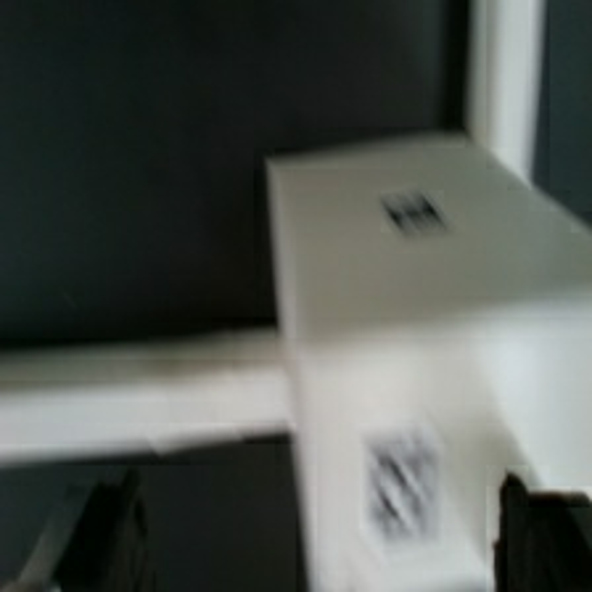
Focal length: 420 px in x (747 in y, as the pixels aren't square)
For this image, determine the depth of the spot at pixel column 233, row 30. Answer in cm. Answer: 20.4 cm.
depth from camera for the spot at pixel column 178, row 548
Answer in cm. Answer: Close to 26.0 cm.
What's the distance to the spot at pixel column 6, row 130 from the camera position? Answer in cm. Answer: It's 20.3 cm away.
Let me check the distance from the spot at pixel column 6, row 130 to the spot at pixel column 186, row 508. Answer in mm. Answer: My estimate is 149 mm.
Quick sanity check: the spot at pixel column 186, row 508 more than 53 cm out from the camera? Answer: No.
